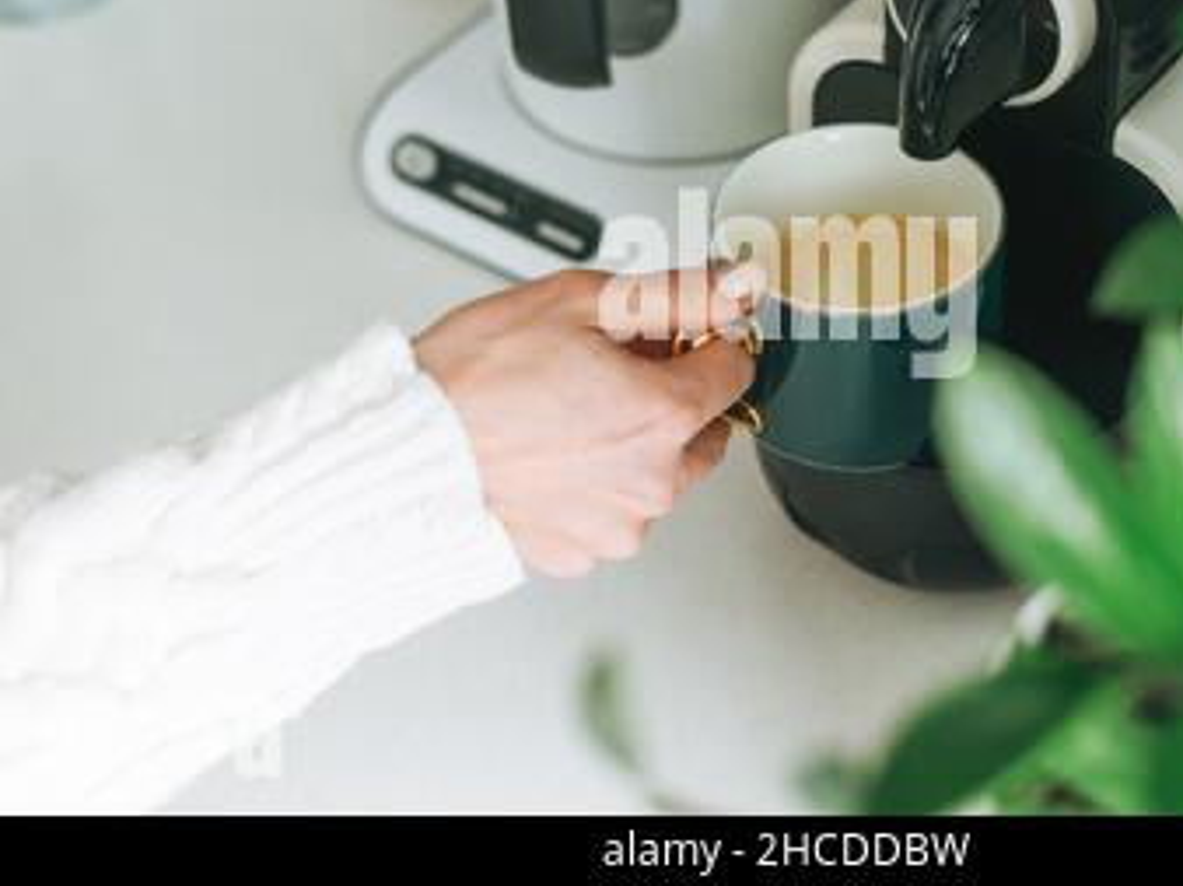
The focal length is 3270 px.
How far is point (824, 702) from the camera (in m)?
1.093
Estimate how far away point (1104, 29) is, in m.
1.046
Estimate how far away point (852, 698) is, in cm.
109.4
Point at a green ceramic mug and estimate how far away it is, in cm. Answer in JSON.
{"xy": [859, 334], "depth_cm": 99.8}
